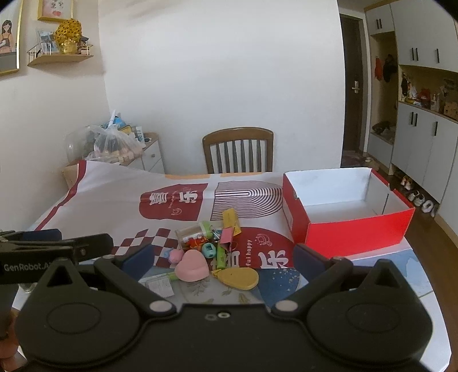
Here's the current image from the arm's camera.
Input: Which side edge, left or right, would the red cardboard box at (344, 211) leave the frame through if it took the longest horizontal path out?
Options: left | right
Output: left
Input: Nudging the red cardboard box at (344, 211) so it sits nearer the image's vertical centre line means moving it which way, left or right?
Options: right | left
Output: left
